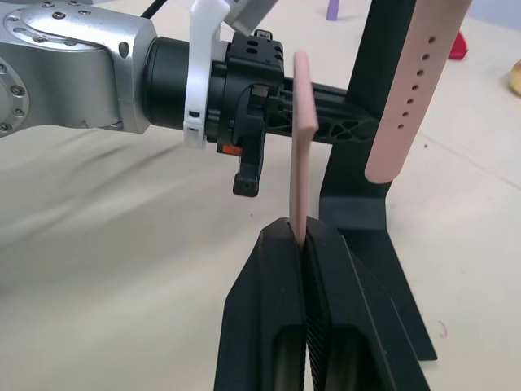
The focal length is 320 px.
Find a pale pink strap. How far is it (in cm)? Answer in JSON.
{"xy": [304, 85], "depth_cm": 7.6}
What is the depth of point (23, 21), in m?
0.148
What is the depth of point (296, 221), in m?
0.077
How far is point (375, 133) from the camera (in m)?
0.189
